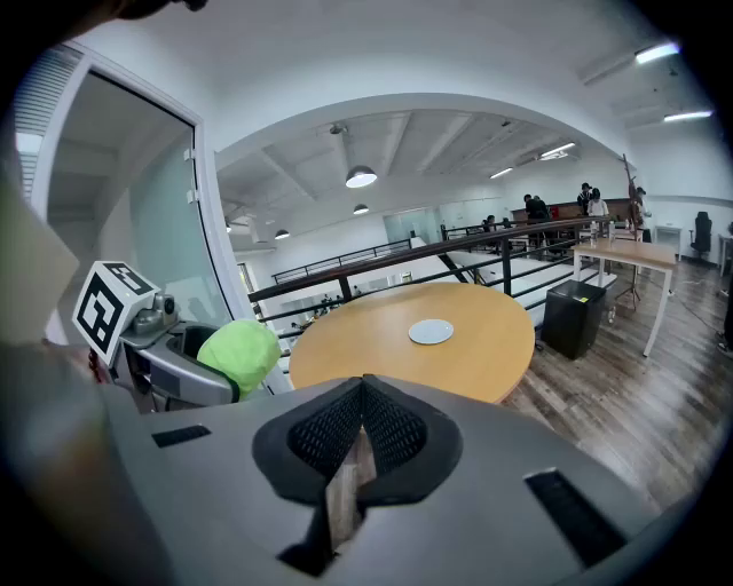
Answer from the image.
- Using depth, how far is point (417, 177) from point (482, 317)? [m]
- about 7.353 m
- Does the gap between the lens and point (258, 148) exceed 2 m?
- no
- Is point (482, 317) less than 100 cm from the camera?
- yes
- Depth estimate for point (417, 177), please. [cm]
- about 609.9 cm
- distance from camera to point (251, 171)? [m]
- about 3.092 m
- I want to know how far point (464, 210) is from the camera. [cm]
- about 671.6 cm
